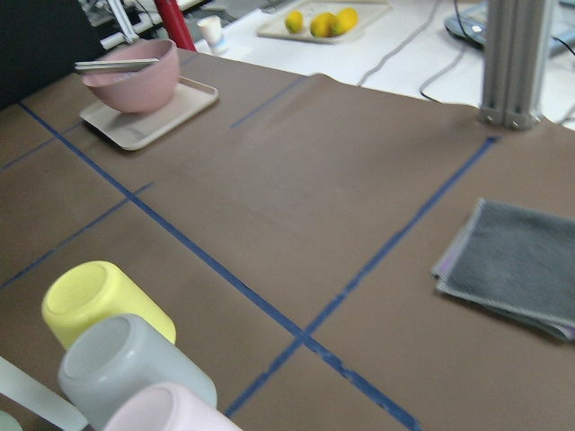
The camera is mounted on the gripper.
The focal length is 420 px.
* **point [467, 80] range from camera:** 83 centimeters.
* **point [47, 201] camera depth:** 72 centimeters.
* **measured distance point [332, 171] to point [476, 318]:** 27 centimeters.
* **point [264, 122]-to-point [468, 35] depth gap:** 21 centimeters.
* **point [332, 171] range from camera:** 57 centimeters.
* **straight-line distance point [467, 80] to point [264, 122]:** 43 centimeters.
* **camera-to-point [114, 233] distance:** 60 centimeters.
